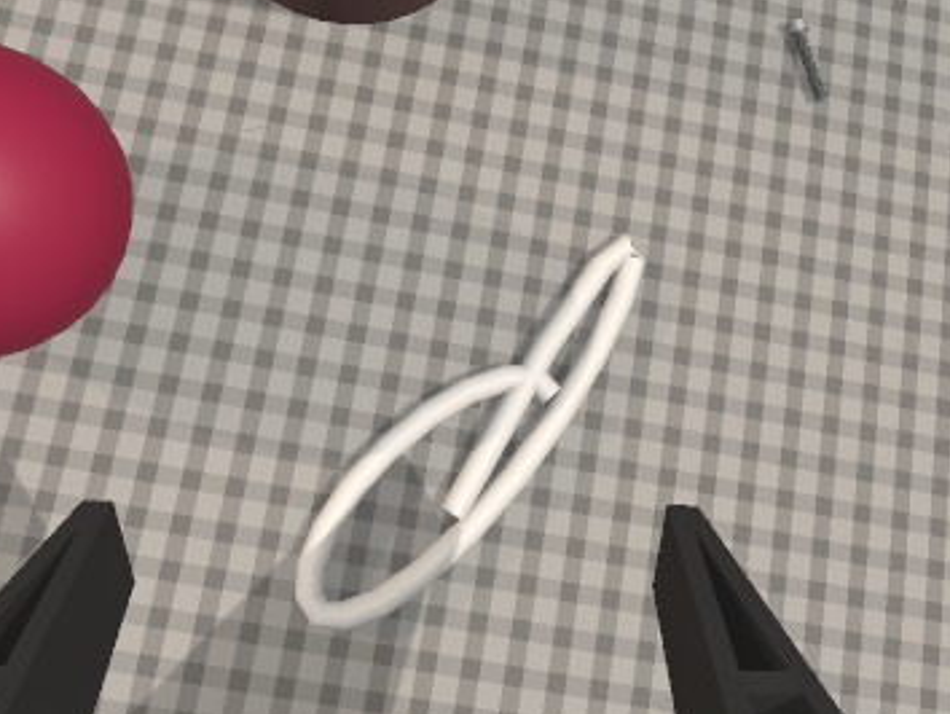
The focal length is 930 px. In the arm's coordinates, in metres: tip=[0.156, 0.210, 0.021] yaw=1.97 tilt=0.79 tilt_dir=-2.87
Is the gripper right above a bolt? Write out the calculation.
Bolt: pixel (806, 57)
Going straight down, the gripper lands at: (376, 525)
Gap right in the picture ≈ 0.099 m
Gap up in the picture ≈ 0.108 m
Picture right, in the arm's axes = (cos(yaw), sin(yaw)) = (cos(1.97), sin(1.97)) = (-0.389, 0.921)
Picture up, in the arm's axes = (-sin(yaw), cos(yaw)) = (-0.921, -0.389)
Move = gap right × picture right + gap up × picture up = 0.099 × (-0.389, 0.921) + 0.108 × (-0.921, -0.389) = (-0.138, 0.049) m
New position = tip + move = (0.156, 0.210) + (-0.138, 0.049) = (0.018, 0.259) m
Length of the move = √((-0.138)² + 0.049²) = 0.146 m
Lined up (within 0.02 m)? 0.146 ≥ 0.02, so no
